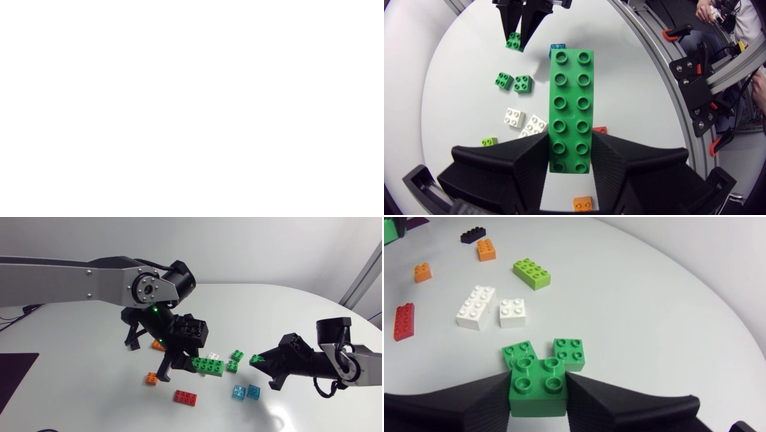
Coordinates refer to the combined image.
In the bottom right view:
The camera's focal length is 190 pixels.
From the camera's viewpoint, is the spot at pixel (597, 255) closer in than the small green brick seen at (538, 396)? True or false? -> false
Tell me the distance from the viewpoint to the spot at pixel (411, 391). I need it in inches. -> about 5.2 inches
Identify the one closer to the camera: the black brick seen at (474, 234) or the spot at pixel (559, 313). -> the spot at pixel (559, 313)
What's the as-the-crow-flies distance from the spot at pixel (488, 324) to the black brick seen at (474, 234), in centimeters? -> about 28.4 centimeters
